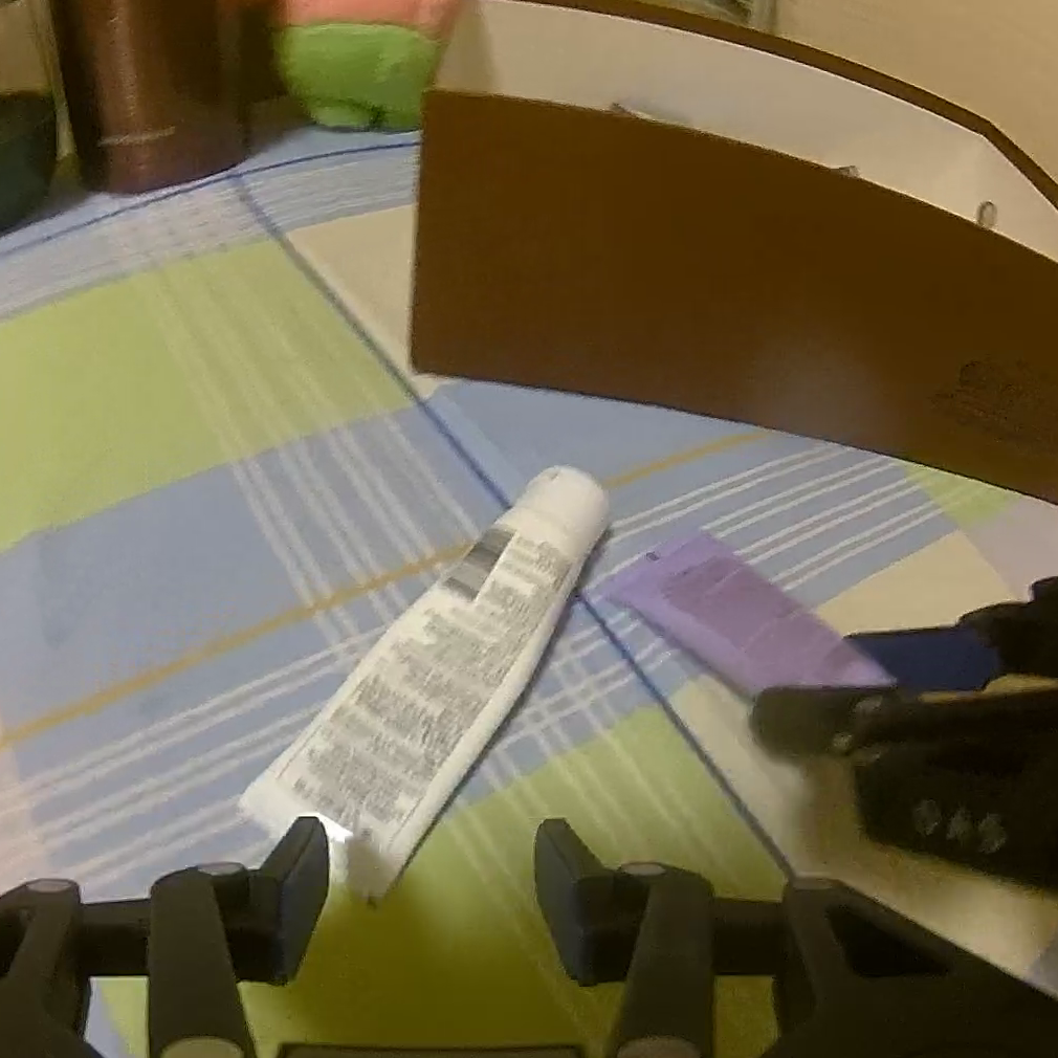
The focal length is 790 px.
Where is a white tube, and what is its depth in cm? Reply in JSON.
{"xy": [387, 754], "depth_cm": 20.4}
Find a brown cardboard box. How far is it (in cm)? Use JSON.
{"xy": [665, 205], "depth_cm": 21.4}
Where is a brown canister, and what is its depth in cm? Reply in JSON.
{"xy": [148, 53], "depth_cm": 30.3}
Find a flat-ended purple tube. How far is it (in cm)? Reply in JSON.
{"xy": [695, 589], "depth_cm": 22.9}
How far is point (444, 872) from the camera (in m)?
0.193
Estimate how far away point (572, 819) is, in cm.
20.3
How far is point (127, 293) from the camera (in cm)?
31.3
